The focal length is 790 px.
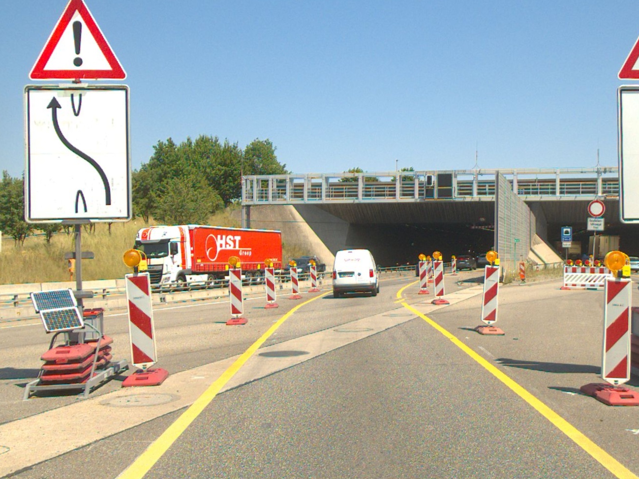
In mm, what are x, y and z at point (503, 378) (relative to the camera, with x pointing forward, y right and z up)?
(9545, 2236, -1611)

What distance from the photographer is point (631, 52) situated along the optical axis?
9.66 m

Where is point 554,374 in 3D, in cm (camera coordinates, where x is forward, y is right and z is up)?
(981, 294, -162)

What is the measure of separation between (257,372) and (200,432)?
315 centimetres

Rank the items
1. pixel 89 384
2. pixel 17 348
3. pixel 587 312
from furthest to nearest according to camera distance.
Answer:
pixel 587 312
pixel 17 348
pixel 89 384

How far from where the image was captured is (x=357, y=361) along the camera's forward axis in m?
11.0

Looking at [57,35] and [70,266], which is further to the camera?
[70,266]

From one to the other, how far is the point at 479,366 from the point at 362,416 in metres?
3.70

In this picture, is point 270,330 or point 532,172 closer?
point 270,330

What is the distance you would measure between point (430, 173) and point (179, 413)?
220 feet

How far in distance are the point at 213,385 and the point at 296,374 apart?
1238mm

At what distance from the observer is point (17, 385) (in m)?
9.81

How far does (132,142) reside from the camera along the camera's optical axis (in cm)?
1019

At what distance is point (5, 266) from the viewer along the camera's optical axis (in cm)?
5164

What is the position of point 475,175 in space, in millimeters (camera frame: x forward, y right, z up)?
(72183, 14302, 5563)

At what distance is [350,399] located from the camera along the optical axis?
8.13 meters

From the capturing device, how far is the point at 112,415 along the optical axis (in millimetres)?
7484

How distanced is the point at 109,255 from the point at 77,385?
54.4 meters

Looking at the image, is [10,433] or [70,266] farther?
[70,266]

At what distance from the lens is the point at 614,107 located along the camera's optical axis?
9510mm

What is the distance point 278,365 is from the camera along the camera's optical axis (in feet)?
34.7

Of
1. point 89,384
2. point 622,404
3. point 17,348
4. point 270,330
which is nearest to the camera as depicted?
point 622,404

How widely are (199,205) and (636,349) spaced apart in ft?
219
